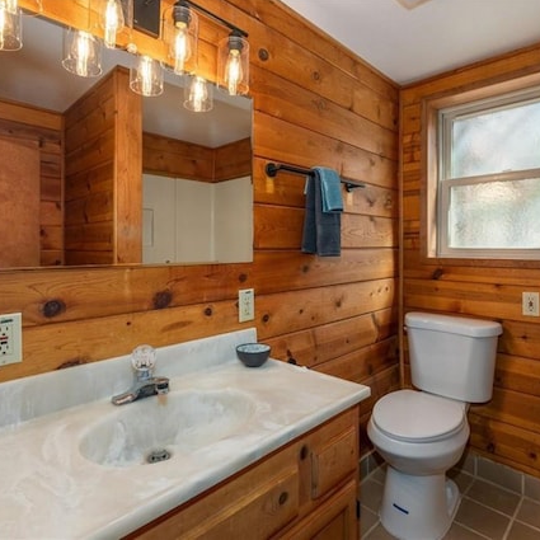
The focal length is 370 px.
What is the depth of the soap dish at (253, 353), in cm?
128.9
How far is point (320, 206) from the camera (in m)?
1.587
